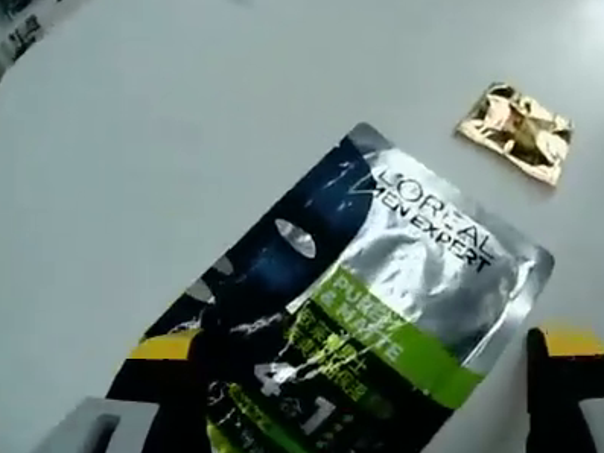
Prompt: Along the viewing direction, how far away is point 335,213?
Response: 5.7 inches.

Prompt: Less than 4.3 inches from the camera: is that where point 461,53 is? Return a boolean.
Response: False

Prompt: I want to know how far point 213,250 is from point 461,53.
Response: 8.1 inches.

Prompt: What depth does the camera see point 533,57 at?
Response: 6.9 inches.

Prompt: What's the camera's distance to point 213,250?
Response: 5.8 inches.

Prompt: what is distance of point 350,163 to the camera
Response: 6.1 inches.

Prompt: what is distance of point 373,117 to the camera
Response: 6.6 inches.

